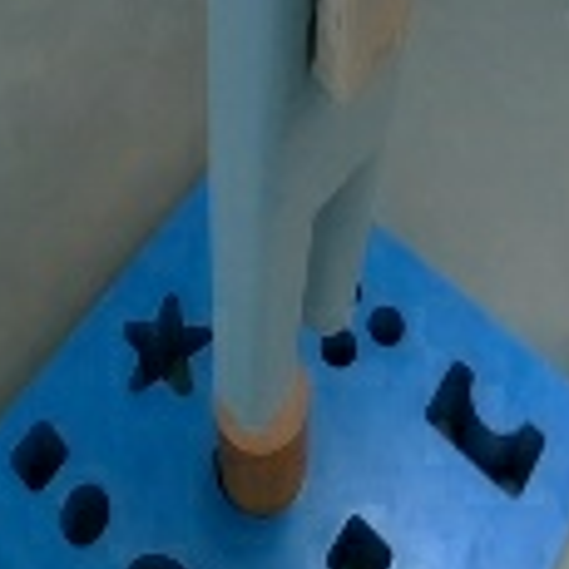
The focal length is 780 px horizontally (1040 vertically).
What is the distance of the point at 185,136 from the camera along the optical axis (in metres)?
0.477

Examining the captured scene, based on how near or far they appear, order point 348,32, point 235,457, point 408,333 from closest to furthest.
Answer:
1. point 348,32
2. point 235,457
3. point 408,333

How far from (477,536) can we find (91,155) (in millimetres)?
255

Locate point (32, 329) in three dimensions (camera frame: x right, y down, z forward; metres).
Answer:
(-0.140, 0.018, 0.430)

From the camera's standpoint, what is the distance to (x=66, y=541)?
359mm

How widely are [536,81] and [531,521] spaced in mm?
269

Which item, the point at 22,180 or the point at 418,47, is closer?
the point at 22,180

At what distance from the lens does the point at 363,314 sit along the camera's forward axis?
1.338 ft

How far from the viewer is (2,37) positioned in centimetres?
40.9

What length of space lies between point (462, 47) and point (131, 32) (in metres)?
0.247

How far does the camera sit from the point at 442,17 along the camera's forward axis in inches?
22.57

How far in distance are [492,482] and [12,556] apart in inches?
8.65

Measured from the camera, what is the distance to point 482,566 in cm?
35.6

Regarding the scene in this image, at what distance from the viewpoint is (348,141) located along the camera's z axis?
0.623 feet

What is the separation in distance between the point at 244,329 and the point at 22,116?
25.3 cm

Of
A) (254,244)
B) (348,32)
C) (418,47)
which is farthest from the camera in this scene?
(418,47)

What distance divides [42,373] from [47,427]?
22mm

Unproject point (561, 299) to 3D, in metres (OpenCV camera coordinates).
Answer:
(0.165, 0.005, 0.472)

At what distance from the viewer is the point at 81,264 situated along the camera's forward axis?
1.456 feet

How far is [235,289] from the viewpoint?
0.681 ft

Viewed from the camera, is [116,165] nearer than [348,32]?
No

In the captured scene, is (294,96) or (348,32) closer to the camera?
(348,32)

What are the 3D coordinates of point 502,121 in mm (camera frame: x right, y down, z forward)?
(149, -85, 530)
